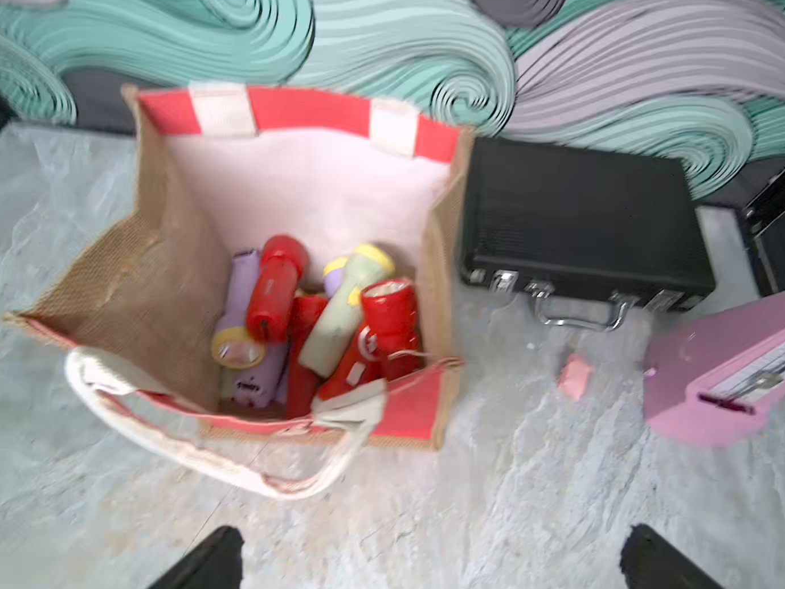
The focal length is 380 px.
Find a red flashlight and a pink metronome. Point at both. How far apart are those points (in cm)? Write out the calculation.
Red flashlight: pixel (283, 251), depth ≈ 39.6 cm
Pink metronome: pixel (723, 367), depth ≈ 35.4 cm
Gap in the image plane ≈ 43.4 cm
Depth gap = 39.6 - 35.4 = 4.2 cm
Total distance = √(gap in the image plane² + depth gap²) = √(43.4² + 4.2²) = 43.6 cm
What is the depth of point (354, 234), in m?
0.39
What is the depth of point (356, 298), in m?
0.36
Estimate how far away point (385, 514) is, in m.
0.39
